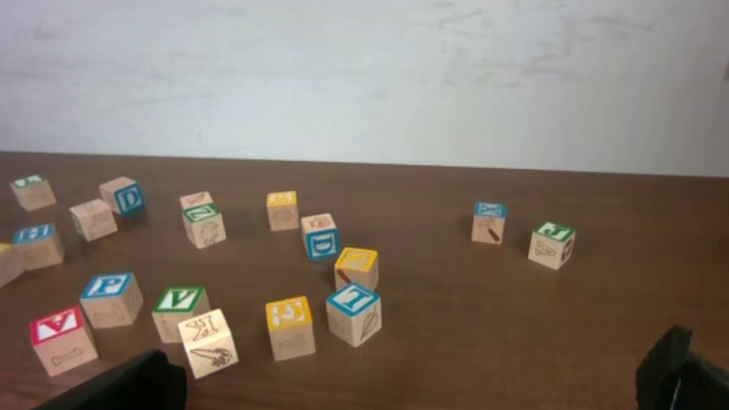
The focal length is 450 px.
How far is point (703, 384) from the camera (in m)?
0.075
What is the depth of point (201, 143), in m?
0.669
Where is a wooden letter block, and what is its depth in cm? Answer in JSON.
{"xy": [288, 313], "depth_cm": 32.9}
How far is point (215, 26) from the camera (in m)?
0.581
